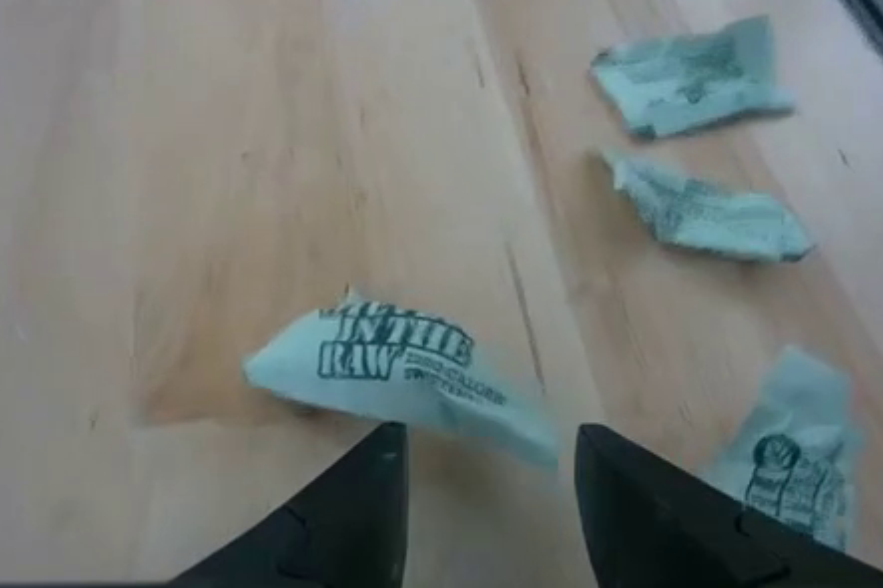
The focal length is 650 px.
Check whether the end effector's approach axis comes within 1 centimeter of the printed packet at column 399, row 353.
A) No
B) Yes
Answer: A
